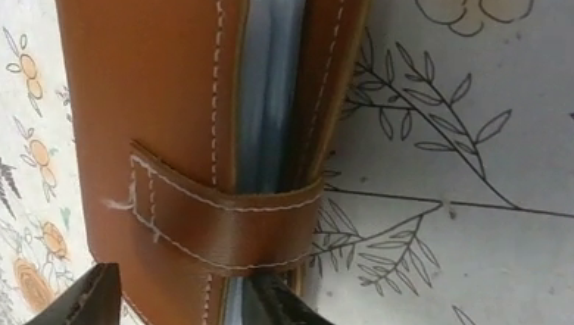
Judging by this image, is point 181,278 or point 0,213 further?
point 0,213

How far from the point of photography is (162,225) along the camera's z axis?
13.4 cm

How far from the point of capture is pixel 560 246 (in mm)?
118

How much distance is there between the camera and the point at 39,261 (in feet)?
0.911

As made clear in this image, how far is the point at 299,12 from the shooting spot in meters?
0.111

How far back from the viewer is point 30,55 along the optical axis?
0.206 meters

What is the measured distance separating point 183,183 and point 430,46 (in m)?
0.052

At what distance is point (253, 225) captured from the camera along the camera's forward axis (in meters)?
0.122

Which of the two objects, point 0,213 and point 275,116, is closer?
point 275,116

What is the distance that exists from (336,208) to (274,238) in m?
0.026

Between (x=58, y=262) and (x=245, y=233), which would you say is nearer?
(x=245, y=233)

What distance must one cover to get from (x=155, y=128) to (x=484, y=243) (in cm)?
6.7

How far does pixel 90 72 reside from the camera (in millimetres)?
133

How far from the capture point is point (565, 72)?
4.17 inches

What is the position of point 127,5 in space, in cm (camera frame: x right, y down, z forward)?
(-3.0, -2.9, 11.6)

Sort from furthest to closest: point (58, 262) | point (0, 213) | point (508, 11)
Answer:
point (0, 213) → point (58, 262) → point (508, 11)

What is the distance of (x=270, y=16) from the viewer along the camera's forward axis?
0.355 feet

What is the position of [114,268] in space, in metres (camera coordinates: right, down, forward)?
(-0.038, 0.023, 0.135)

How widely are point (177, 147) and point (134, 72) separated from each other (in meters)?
0.017

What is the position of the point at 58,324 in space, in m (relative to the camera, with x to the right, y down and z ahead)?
(-0.037, 0.026, 0.096)

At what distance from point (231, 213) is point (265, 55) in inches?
1.20

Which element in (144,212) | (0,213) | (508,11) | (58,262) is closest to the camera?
(508,11)
